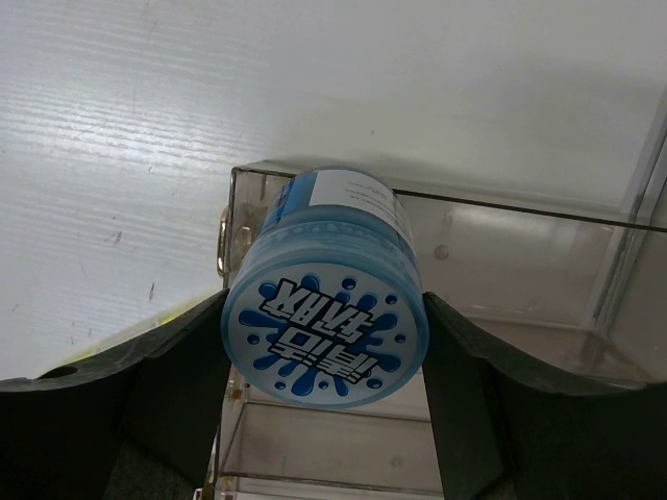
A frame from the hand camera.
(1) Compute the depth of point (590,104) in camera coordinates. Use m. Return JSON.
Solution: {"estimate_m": 0.223}
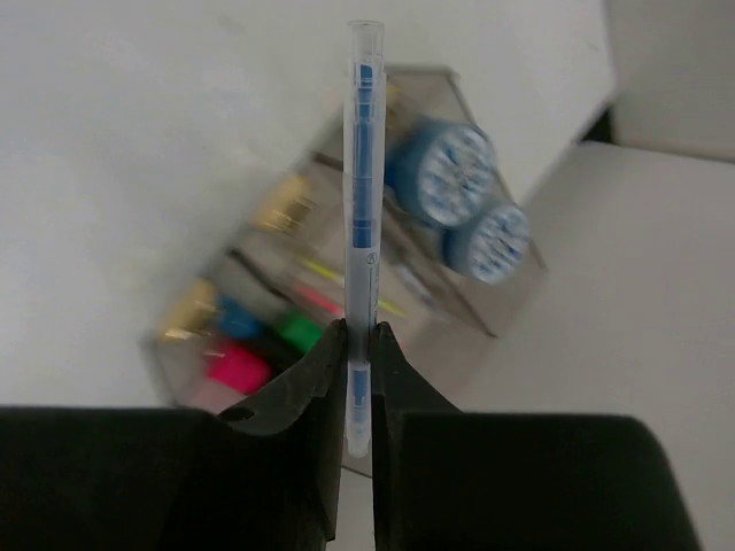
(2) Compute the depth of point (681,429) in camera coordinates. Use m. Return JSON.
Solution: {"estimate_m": 0.328}
